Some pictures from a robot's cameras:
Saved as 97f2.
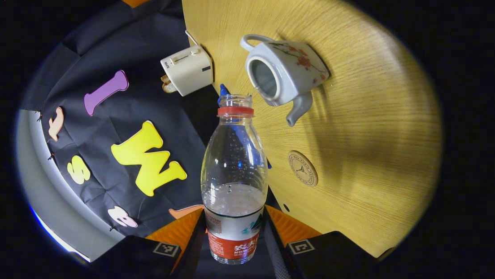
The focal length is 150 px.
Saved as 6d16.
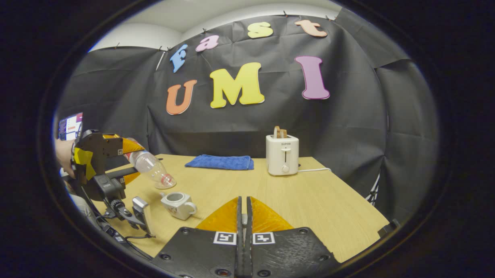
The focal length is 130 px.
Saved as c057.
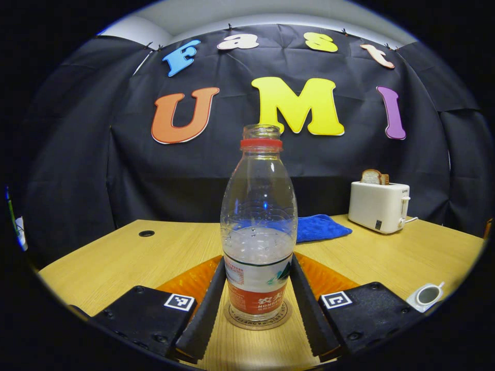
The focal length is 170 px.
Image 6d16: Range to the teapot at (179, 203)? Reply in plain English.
It's roughly 20.7 centimeters from the lens.
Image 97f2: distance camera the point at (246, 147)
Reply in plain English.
10.2 centimeters.
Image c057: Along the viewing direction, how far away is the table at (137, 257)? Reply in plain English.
It's about 27.7 centimeters away.
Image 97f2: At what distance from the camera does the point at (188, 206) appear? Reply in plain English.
62.6 centimeters or so.
